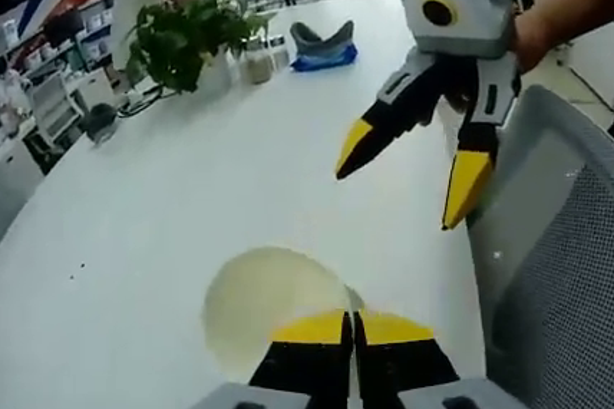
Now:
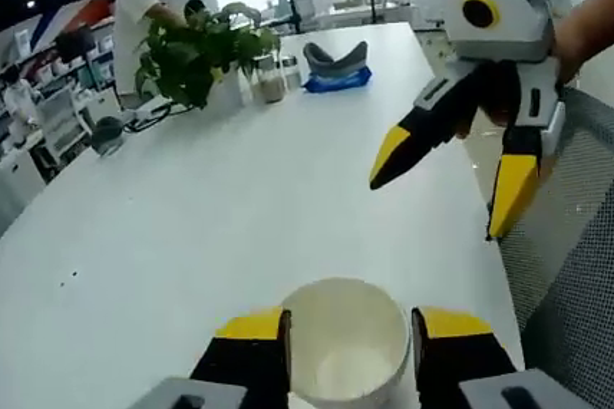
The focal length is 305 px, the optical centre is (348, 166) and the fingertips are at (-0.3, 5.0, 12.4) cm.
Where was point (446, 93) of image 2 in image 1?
[406, 88]
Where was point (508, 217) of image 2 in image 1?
[461, 210]
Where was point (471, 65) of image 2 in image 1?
[431, 59]
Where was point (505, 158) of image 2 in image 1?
[460, 154]
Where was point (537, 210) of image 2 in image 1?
[505, 195]
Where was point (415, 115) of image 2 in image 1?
[377, 108]
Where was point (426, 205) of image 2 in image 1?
[400, 189]
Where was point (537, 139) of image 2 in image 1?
[491, 136]
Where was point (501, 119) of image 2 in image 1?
[464, 110]
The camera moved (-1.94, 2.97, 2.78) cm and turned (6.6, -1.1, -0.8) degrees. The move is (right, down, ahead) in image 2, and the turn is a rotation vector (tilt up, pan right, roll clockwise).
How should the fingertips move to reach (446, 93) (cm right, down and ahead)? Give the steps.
In image 1: (406, 88)
Lens distortion: small
Corrected for the turn = (406, 88) rotated by (-6.6, 1.1, 0.8) degrees = (412, 125)
Parallax in x = 412 - 446 = -34 px
Pixels from centre = 412 - 348 = 64 px
Depth = (focal length * move right - pixels from centre * move ahead) / parallax = (305 * (-1.94) - 64 * 2.78) / (-34) = (-591.7 - 177.92) / (-34) = -769.62 / (-34) = 22.6 cm
Right of the camera: about 7.7 cm
Down from the camera: about -5.7 cm
Offset = (right, down, depth) - fingertips = (7.7, -5.7, 22.6) - (-0.3, 5.0, 12.4) = (8.0, -10.7, 10.2) cm
Is that point where the fingertips would close? no
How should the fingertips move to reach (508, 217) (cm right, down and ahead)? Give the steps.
In image 1: (461, 210)
Lens distortion: too large to triangulate
Estimated depth: about 14.5 cm
Right of the camera: about 8.6 cm
Down from the camera: about 2.7 cm
Offset = (right, down, depth) - fingertips = (8.6, 2.7, 14.5) - (-0.3, 5.0, 12.4) = (8.9, -2.3, 2.1) cm
Is that point where the fingertips would close? no
